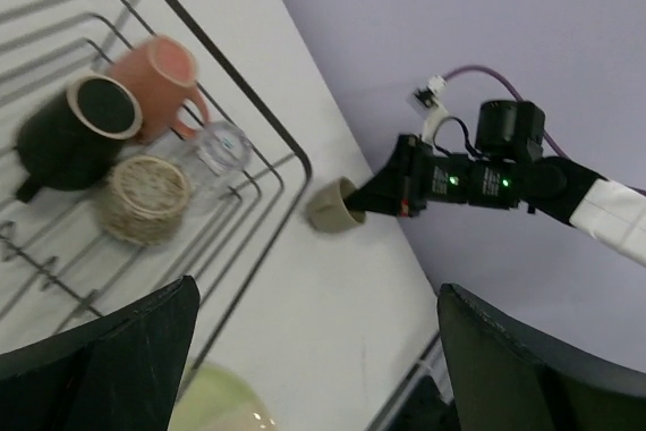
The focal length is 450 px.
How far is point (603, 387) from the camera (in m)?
0.064
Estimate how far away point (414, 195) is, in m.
0.522
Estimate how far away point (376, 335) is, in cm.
60.7
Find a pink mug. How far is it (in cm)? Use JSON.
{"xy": [158, 70], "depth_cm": 34.6}
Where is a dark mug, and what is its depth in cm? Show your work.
Pixel: (69, 143)
Endpoints: (17, 190), (129, 93)
Size in the image = sqrt((129 - 17)**2 + (190 - 93)**2) = 148 px
Real size ~ 10.7 cm
Depth = focal length * real size / size in the image = 450 * 10.7 / 148 = 32.5 cm
